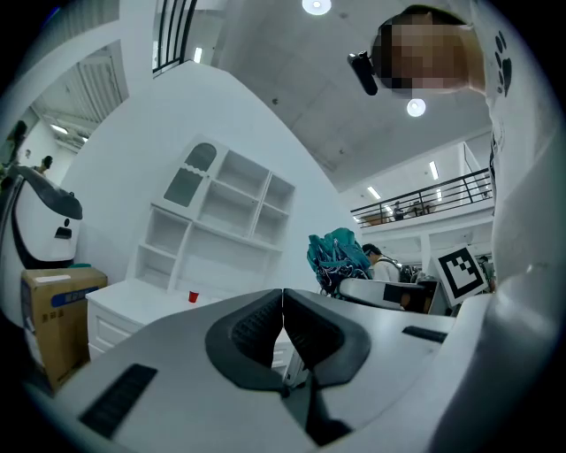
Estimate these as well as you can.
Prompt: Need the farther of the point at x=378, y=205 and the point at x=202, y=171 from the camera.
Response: the point at x=378, y=205

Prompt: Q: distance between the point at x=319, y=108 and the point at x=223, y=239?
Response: ~4.970 m

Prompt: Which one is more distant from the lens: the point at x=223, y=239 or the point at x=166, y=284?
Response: the point at x=223, y=239

